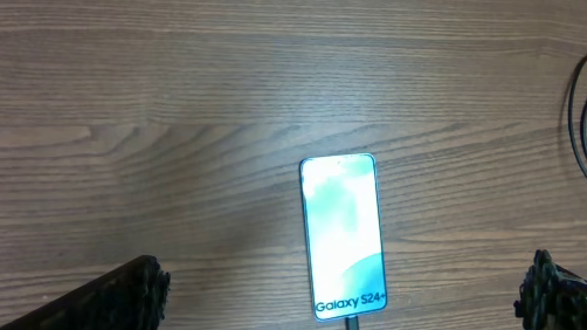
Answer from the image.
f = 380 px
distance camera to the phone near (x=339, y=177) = 0.379 m
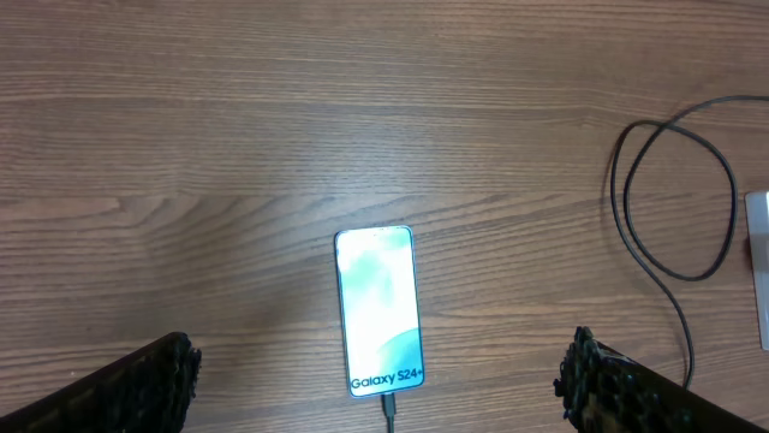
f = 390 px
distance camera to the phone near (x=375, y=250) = 0.378 m
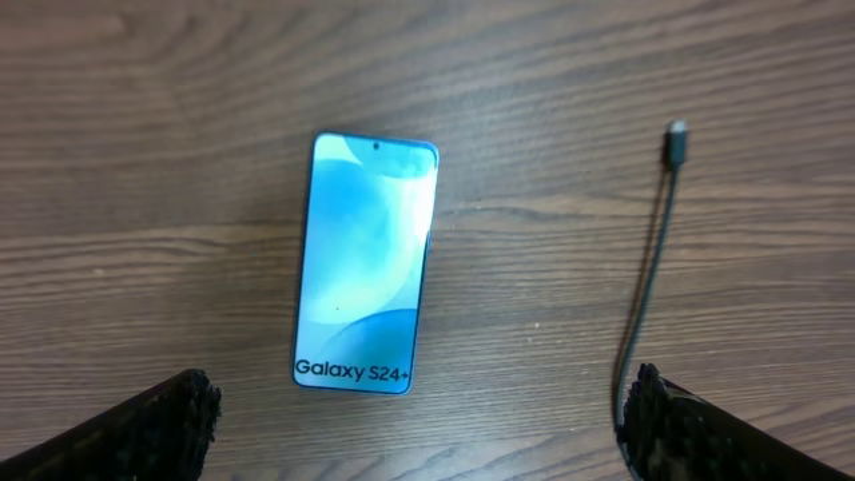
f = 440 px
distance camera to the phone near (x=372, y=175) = 0.258 m
